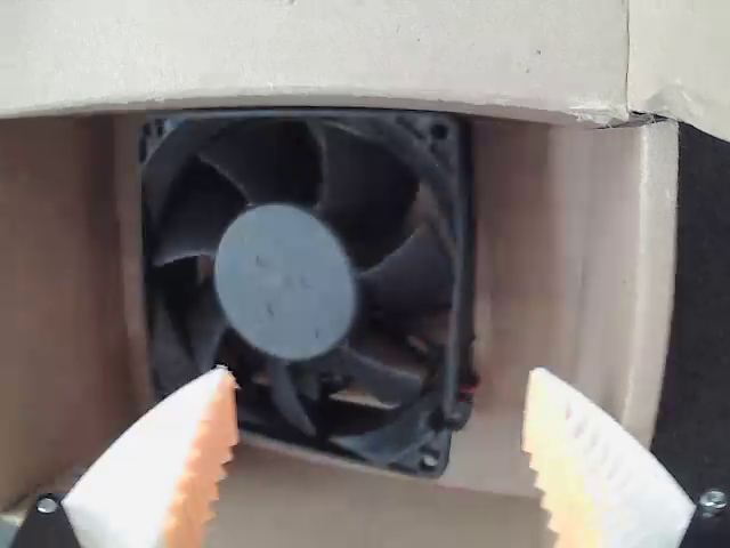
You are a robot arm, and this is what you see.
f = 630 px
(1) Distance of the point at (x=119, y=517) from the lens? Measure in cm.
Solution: 8.7 cm
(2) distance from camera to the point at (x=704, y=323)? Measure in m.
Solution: 0.168 m
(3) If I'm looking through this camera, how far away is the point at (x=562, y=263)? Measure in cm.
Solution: 17.5 cm
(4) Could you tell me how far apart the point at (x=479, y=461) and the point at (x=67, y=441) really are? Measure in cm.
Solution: 14.2 cm
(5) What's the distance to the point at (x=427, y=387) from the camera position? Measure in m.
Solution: 0.158 m
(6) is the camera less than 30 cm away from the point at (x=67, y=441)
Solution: yes
